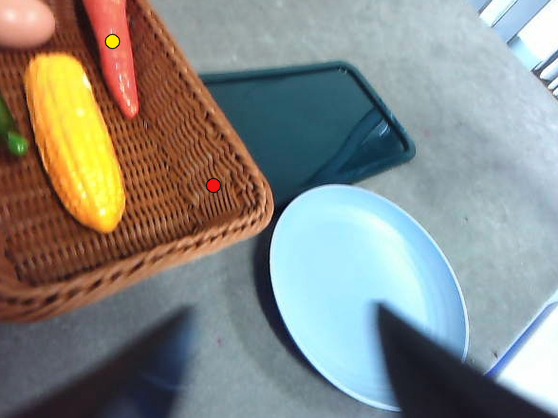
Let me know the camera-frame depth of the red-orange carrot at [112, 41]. Somewhere near 353 millimetres.
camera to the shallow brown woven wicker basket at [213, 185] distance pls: Roughly 341 millimetres from the viewpoint.
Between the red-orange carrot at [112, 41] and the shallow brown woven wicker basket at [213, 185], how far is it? Looks like 144 millimetres.
